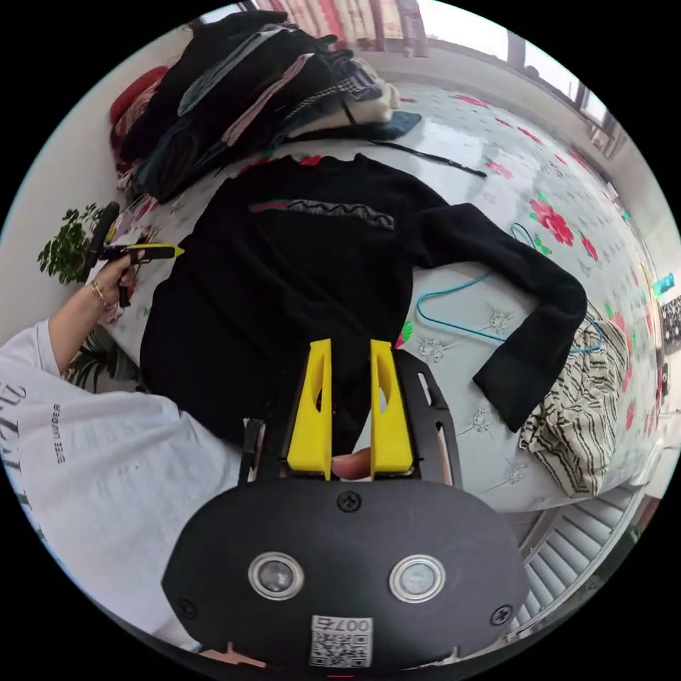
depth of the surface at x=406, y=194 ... 29.3 cm.
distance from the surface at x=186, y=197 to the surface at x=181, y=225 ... 18.8 cm.
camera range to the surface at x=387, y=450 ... 6.1 cm.
